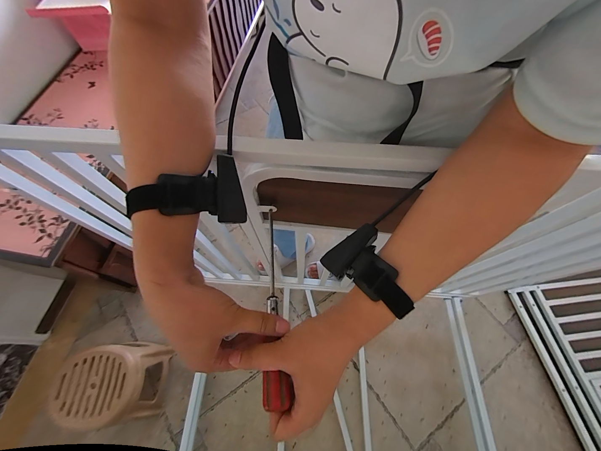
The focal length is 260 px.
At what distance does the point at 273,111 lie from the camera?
49.6cm

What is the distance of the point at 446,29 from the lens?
170 millimetres

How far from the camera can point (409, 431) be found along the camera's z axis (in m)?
0.915

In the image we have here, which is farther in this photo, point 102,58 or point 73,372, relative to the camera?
point 102,58

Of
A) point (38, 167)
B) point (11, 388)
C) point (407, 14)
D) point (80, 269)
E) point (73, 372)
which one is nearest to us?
point (407, 14)

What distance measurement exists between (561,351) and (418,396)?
594 millimetres

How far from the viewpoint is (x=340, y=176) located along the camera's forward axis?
331mm

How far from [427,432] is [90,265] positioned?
1220mm

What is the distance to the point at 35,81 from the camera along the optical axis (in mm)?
865

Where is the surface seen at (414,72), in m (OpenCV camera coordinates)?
(0.084, -0.112, 0.190)

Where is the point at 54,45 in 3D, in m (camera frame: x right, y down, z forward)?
(-0.860, -0.630, 0.912)

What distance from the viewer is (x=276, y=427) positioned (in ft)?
0.799

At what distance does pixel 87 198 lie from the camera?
0.423 metres

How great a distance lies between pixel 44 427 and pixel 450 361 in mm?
1501

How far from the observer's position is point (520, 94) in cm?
19.7

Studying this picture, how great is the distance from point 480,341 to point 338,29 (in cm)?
127.0

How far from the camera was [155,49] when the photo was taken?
22.2 cm

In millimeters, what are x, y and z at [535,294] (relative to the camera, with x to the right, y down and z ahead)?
(1003, 294, 1111)

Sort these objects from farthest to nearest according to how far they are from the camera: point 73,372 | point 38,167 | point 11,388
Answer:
point 11,388
point 73,372
point 38,167

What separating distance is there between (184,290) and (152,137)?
0.134m

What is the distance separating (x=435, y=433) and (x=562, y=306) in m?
0.750

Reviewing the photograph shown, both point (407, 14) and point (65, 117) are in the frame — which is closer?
point (407, 14)

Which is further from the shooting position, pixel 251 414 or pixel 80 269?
pixel 251 414
